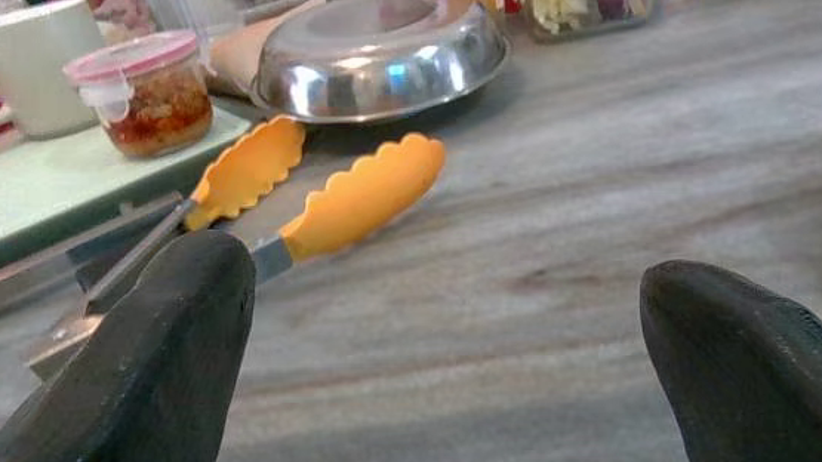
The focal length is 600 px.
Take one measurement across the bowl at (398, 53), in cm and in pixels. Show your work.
Physical size ≈ 15.4 cm
Edges: (258, 74), (504, 39)
Size in the image = sqrt((504 - 258)^2 + (74 - 39)^2) = 248 px
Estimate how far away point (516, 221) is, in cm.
25.4
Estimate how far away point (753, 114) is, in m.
0.293
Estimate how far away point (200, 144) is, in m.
0.361
